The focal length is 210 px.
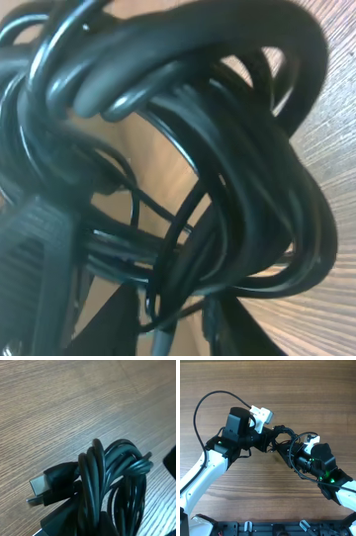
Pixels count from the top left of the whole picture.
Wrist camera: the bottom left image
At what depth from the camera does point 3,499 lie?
0.748ft

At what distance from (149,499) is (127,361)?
10.99 inches

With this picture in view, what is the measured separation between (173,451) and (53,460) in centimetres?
15.3

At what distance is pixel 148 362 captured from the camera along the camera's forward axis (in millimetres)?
459

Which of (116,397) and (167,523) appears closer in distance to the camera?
(167,523)

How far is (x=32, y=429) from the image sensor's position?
27.4 centimetres

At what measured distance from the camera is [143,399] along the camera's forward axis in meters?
0.41

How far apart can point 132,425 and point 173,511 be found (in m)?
0.16

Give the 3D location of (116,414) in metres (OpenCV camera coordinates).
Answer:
(0.049, -0.058, 0.356)

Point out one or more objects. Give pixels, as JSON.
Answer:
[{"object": "black plug", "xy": [45, 483]}, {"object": "cables", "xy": [105, 487]}]

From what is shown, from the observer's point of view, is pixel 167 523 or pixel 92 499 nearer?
pixel 92 499

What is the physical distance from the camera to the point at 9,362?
29.2 centimetres

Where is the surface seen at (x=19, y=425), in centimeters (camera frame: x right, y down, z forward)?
(-8.8, -2.9, 26.7)

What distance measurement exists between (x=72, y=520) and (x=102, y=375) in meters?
0.33

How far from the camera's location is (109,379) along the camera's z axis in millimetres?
379

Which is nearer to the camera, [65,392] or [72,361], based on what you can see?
[65,392]

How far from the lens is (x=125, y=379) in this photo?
40.1 cm

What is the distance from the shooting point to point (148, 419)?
391 millimetres
